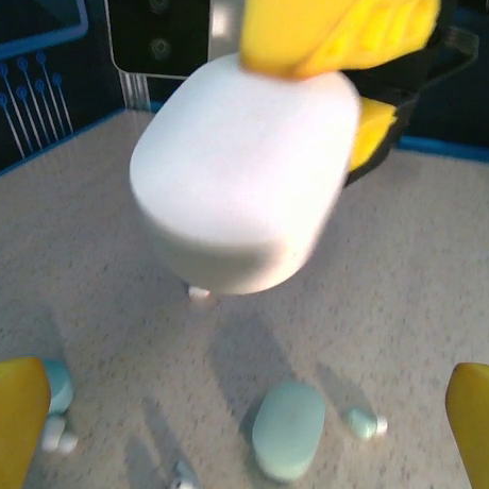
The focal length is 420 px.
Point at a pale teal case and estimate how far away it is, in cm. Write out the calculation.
Location: (288, 431)
Opposite edges: (254, 418), (318, 443)
Apparent span = √((318 − 254)² + (443 − 418)²) = 69 px
Physical span ≈ 4.1 cm
Distance = focal length × physical span / apparent span = 420 × 4.1 / 69 = 25.0 cm
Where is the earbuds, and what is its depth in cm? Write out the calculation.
Location: (363, 424)
Opposite edges: (347, 417), (384, 432)
Apparent span = √((384 − 347)² + (432 − 417)²) = 40 px
Physical span ≈ 2.5 cm
Distance = focal length × physical span / apparent span = 420 × 2.5 / 40 = 26.2 cm
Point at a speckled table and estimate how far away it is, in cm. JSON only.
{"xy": [453, 266], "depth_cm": 40.3}
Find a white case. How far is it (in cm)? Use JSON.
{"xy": [240, 186], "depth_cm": 7.2}
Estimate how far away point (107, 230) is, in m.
0.478
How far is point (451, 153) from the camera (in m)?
0.636
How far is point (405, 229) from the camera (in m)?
0.457
